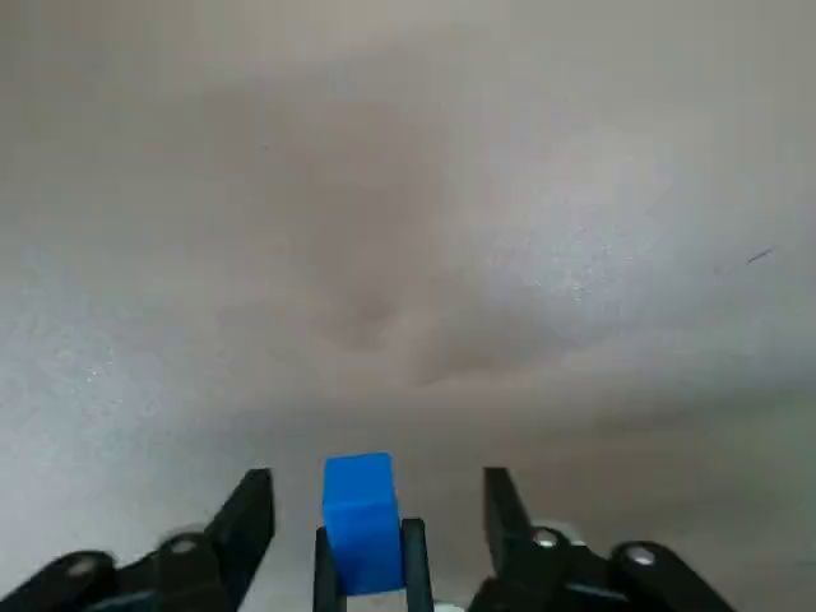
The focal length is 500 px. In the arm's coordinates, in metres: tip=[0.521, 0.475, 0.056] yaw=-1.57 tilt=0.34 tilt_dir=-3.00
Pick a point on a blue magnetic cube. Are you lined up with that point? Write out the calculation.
Blue magnetic cube: pixel (361, 513)
Spot straight below the gripper: (382, 481)
Gap right in the image ≈ -0.005 m
Gap up in the image ≈ 0.016 m, after correcting for the viewing angle (in raw pixels, the point is below the landing spot)
Image right, in the arm's axes = (cos(yaw), sin(yaw)) = (cos(-1.57), sin(-1.57)) = (0.001, -1.000)
Image up, in the arm's axes = (-sin(yaw), cos(yaw)) = (1.000, 0.001)
Move = gap right * image right + gap up * image up = -0.005 * (0.001, -1.000) + 0.016 * (1.000, 0.001) = (0.016, 0.005) m
Target = tip + move = (0.521, 0.475) + (0.016, 0.005) = (0.537, 0.480) m
Distance to move = sqrt(0.016^2 + 0.005^2) = 0.017 m
Lined up (within 0.02 m)? 0.017 < 0.02, so yes
